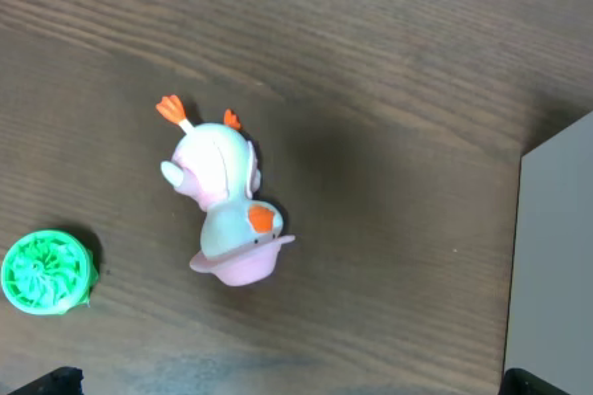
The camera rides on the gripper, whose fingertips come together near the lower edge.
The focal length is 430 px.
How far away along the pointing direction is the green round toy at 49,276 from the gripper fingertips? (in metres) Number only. 0.150
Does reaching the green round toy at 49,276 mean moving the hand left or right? left
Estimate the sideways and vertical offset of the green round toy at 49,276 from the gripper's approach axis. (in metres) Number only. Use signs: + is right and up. -0.140, -0.061
